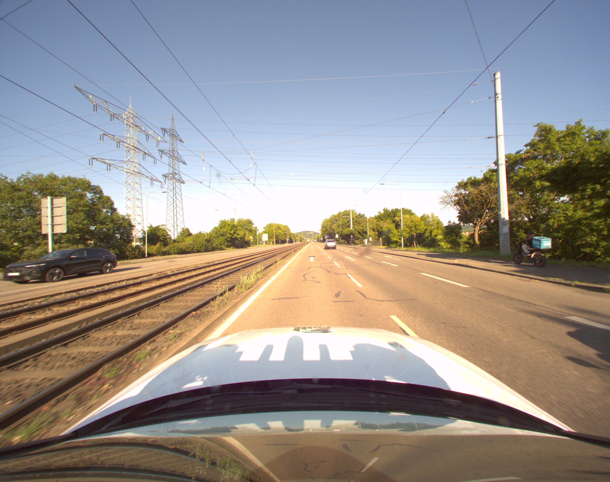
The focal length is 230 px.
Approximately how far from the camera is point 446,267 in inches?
459

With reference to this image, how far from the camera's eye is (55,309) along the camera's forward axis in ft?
20.6

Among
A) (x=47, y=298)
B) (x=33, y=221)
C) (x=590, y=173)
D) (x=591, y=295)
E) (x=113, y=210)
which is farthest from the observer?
(x=113, y=210)

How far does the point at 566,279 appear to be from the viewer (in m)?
7.46

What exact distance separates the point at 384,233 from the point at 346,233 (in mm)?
30332

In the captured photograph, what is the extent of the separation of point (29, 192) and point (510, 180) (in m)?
44.0

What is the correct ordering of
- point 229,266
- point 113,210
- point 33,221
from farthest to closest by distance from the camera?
point 113,210 > point 33,221 > point 229,266

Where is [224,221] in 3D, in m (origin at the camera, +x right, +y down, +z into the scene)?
(-22.17, -4.78, 59.41)

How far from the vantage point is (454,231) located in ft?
80.2

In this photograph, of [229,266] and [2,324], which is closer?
[2,324]

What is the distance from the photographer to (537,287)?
6.75 m

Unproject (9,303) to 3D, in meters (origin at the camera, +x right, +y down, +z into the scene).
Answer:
(-8.17, 1.72, 6.21)

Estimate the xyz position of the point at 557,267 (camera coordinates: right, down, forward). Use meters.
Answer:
(10.23, 1.15, 9.41)

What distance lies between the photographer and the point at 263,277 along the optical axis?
8.78 m

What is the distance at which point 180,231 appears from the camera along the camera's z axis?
6912 centimetres

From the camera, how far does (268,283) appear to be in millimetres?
8216

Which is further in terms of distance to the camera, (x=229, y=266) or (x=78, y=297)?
(x=229, y=266)

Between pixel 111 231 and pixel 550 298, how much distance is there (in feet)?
130

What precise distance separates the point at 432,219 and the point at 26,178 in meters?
85.6

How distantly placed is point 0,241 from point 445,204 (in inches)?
1561

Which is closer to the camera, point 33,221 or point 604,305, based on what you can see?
point 604,305

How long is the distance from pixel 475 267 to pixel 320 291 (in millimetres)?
9202

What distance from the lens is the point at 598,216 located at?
34.2 feet
